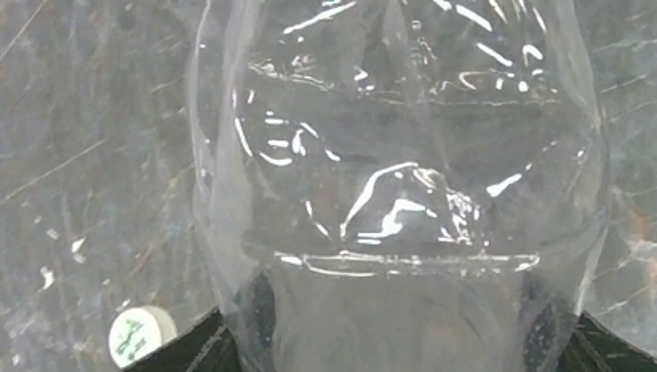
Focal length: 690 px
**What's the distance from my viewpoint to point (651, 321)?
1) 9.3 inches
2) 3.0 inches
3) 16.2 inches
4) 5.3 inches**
1)

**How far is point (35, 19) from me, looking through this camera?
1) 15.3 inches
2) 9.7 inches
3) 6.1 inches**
1)

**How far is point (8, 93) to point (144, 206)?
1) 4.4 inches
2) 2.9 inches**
1)

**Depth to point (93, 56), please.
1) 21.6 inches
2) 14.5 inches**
2)

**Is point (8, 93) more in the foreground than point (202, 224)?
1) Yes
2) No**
2)

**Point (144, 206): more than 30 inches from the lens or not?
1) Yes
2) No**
2)

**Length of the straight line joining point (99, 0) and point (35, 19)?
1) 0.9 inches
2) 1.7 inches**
2)

